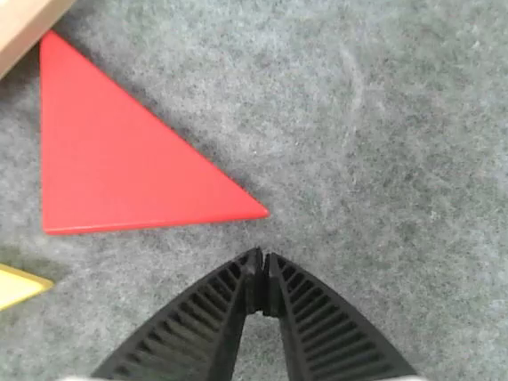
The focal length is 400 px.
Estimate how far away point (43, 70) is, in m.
0.125
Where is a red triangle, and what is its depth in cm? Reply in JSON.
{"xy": [106, 152], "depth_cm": 12.5}
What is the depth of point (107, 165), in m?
0.124
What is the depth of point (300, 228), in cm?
13.9
